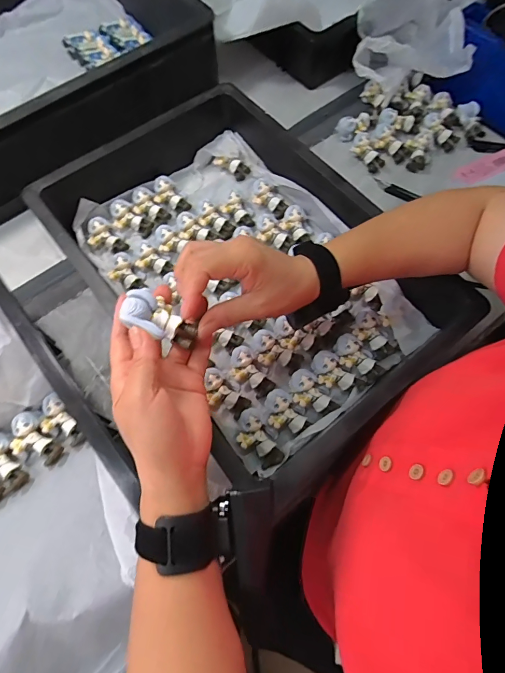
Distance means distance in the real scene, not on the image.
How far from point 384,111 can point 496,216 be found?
11.32 inches

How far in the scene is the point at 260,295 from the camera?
30.4 centimetres

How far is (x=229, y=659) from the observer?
25.0 cm

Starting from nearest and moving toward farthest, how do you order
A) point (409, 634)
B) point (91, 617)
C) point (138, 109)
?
point (409, 634)
point (91, 617)
point (138, 109)

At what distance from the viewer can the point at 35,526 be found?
36.5 centimetres

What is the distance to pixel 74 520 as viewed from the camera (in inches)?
14.19

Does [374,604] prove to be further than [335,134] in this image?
No

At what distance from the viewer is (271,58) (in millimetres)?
588

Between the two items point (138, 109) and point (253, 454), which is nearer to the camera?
point (253, 454)

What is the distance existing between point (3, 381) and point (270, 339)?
0.980 feet

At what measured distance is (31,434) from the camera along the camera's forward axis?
0.40m

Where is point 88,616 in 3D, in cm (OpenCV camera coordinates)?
(-13.8, 23.6, 31.9)

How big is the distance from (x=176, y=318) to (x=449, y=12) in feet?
1.72

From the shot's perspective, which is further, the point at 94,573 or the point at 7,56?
the point at 7,56

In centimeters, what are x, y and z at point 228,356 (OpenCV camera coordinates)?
(-2.9, 2.4, 45.3)

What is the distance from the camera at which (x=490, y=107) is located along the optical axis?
1.681ft

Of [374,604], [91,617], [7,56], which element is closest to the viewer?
[374,604]

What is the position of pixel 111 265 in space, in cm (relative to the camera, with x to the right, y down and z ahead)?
(-18.2, -9.1, 48.7)

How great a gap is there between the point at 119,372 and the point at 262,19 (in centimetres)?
54.2

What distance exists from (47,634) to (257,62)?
763 millimetres

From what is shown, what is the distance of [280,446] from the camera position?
0.41 m

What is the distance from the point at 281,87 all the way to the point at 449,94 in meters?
0.25

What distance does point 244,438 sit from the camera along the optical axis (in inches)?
15.68
